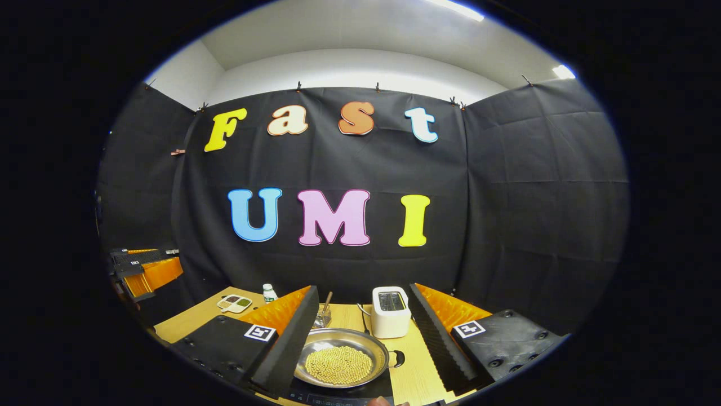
In terms of distance to the camera, between the spot at pixel (x=501, y=292) and the spot at pixel (x=451, y=287) the larger belongs to the spot at pixel (x=451, y=287).
The distance of the spot at pixel (x=355, y=325) from the spot at pixel (x=266, y=160) is about 1006 mm.
Relative to the camera, the spot at pixel (x=283, y=260) sits at a depth of 891 mm.
The spot at pixel (x=252, y=138) lies at a distance from the spot at pixel (x=501, y=292) of about 1672 mm.
From the lens, the spot at pixel (x=252, y=138) is about 844 mm away.
Straight-line distance, the spot at pixel (x=363, y=313) to the spot at pixel (x=283, y=260): 523 mm.
The distance between the lens and the spot at pixel (x=355, y=325) is 588 mm.
When the spot at pixel (x=266, y=160) and the spot at pixel (x=363, y=313) are compared by camera distance, the farther is the spot at pixel (x=266, y=160).
